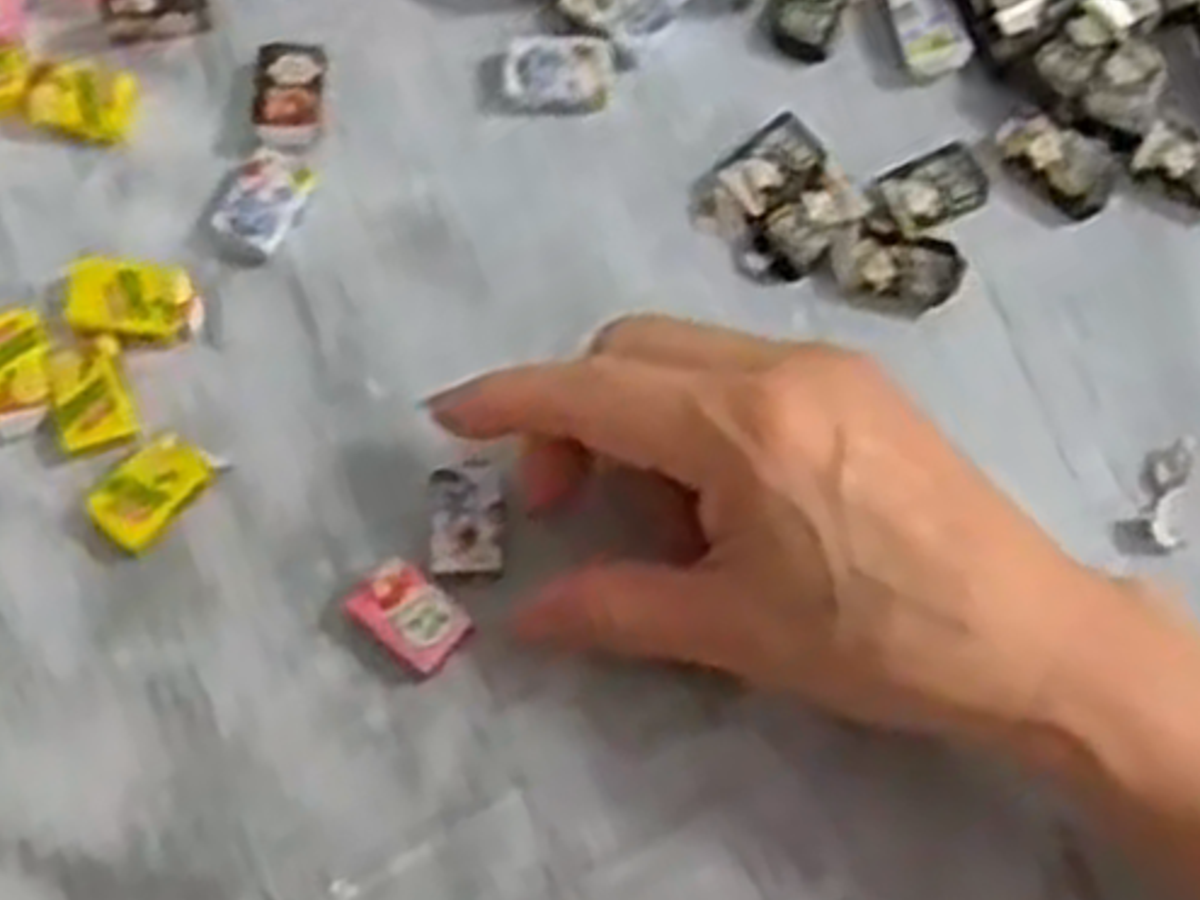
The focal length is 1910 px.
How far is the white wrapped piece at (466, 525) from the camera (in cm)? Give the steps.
Edges: (466, 460), (466, 576)
Real size ≈ 2.7 cm
Apparent size = 576 - 460 = 116 px
Depth = focal length × real size / apparent size = 1910 × 2.7 / 116 = 44.5 cm
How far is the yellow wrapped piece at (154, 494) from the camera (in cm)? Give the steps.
Edges: (190, 443), (103, 536)
Real size ≈ 3.0 cm
Apparent size = √((190 - 103)² + (536 - 443)²) = 127 px
Depth = focal length × real size / apparent size = 1910 × 3.0 / 127 = 45.1 cm
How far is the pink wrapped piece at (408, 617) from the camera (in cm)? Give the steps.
Edges: (367, 576), (450, 655)
Real size ≈ 2.6 cm
Apparent size = √((450 - 367)² + (655 - 576)²) = 115 px
Depth = focal length × real size / apparent size = 1910 × 2.6 / 115 = 43.2 cm
